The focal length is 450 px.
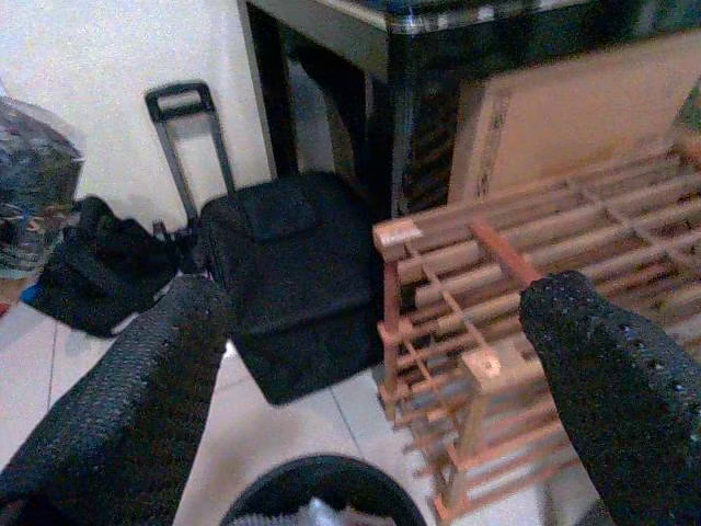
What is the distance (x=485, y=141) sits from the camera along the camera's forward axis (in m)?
0.543

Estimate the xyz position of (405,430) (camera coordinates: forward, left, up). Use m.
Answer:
(0.768, -0.099, -0.303)

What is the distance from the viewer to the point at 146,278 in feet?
3.214

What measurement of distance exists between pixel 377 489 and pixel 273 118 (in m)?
0.813

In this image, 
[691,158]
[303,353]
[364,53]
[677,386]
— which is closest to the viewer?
[677,386]

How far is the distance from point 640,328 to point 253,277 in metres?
0.744

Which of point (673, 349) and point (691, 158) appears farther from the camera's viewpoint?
point (691, 158)

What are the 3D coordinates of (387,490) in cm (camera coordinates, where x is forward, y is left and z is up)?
(49.9, -4.3, -26.6)

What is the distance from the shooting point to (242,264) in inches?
31.83

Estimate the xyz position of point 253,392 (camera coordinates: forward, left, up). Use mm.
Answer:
(837, 182, -259)

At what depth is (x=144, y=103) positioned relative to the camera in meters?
0.970

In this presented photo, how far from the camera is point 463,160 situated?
0.550 metres

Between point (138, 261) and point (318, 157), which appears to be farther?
point (318, 157)

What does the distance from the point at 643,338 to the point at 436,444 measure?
72.9 cm

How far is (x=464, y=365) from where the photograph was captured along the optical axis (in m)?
0.373

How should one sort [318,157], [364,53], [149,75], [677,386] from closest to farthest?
1. [677,386]
2. [364,53]
3. [149,75]
4. [318,157]

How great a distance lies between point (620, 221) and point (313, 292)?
0.454 m

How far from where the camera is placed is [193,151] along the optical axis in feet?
3.452

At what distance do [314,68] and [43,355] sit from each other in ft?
2.748

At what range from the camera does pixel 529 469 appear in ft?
2.249

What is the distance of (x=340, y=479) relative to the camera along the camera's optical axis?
0.536m

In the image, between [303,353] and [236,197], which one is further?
[236,197]

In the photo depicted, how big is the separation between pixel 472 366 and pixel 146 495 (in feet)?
1.107
